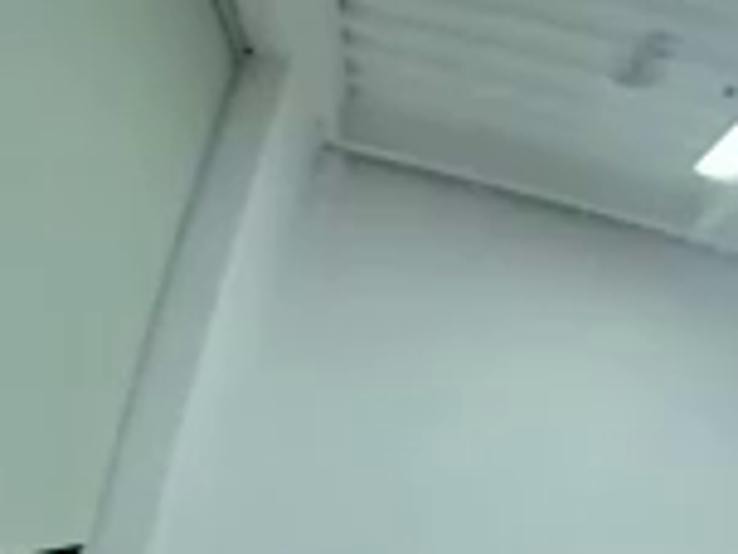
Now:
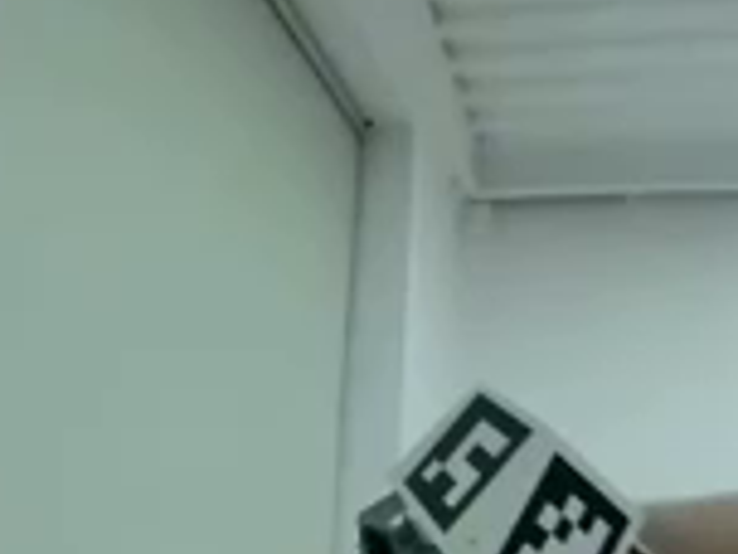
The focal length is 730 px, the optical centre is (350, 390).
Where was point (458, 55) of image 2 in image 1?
[349, 12]
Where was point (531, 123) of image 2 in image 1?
[400, 92]
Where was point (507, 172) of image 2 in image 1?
[368, 129]
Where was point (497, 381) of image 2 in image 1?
[309, 318]
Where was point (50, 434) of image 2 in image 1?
out of view
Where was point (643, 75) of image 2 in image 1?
[511, 79]
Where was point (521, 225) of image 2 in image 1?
[368, 183]
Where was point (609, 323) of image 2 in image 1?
[423, 291]
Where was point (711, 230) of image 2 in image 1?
[536, 234]
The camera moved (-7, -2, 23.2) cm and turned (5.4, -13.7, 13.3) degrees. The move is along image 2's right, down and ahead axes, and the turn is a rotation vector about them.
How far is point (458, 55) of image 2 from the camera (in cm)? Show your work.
In image 1: (349, 12)
Lens distortion: too large to triangulate
Depth ≈ 279.0 cm
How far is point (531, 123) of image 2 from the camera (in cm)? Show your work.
In image 1: (400, 92)
Lens distortion: too large to triangulate
Depth ≈ 327.8 cm
